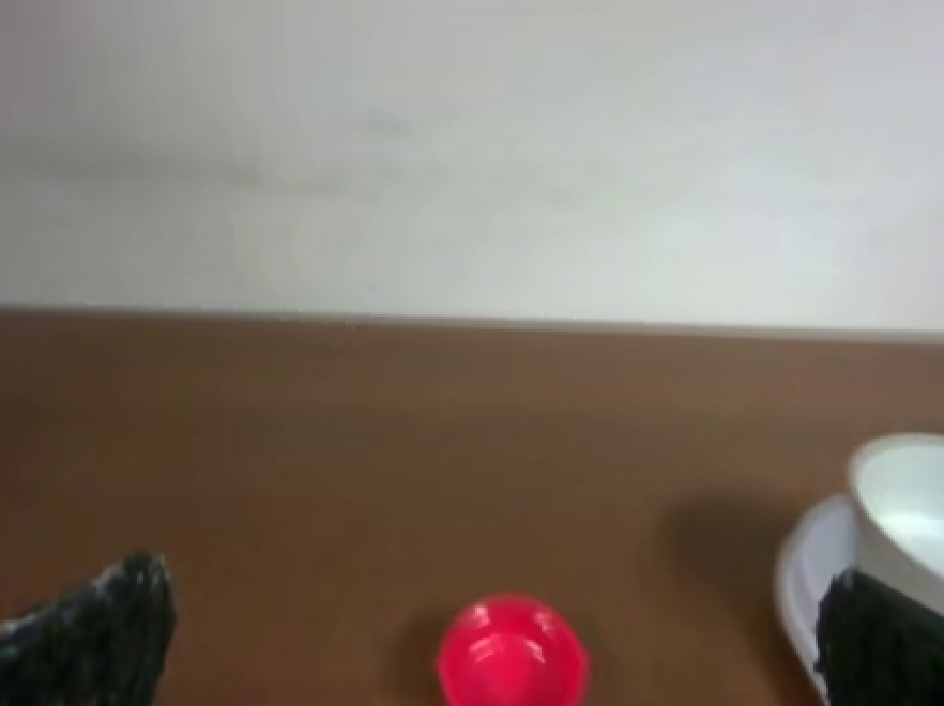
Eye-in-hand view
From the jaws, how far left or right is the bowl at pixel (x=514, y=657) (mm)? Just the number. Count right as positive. 4
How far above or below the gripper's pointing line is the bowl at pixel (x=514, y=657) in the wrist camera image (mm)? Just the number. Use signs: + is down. 187
